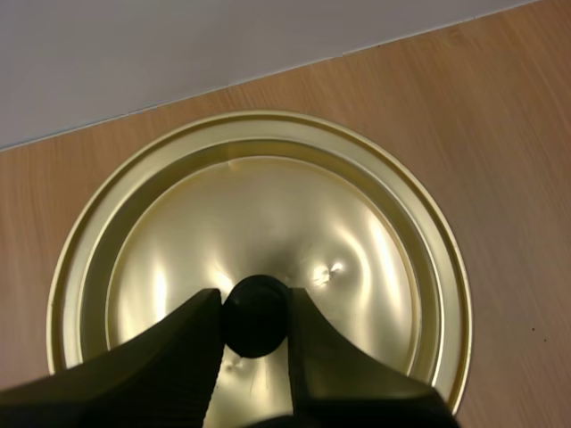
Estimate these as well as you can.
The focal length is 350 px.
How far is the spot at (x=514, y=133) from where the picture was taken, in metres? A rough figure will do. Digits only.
0.28

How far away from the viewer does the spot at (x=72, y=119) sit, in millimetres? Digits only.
278

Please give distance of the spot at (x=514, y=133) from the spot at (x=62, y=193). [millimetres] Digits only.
373

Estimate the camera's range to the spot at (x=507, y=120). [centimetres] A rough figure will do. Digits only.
28

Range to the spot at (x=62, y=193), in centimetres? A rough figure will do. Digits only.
28

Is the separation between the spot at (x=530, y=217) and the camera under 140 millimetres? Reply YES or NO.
NO

